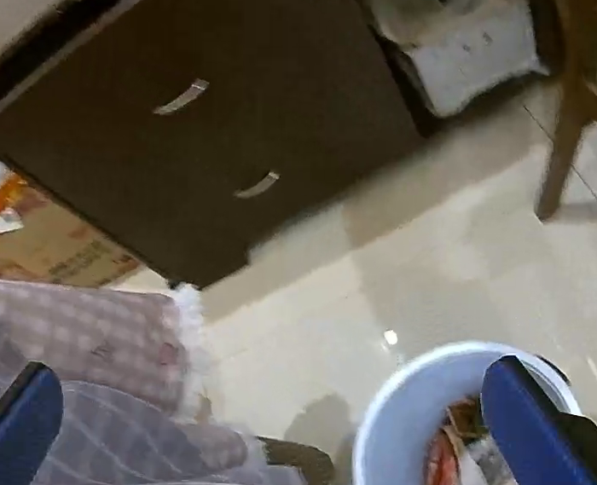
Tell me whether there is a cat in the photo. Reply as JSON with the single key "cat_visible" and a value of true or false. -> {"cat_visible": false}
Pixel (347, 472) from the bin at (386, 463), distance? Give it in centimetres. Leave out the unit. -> 23.4
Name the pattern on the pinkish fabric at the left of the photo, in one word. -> checked
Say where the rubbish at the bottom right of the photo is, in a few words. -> in the round bin
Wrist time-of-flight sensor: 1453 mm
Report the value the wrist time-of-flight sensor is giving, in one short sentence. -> The wrist time-of-flight sensor reads 1453 mm.
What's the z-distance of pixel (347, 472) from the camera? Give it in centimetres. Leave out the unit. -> 77.9
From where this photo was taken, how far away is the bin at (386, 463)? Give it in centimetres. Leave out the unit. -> 57.3
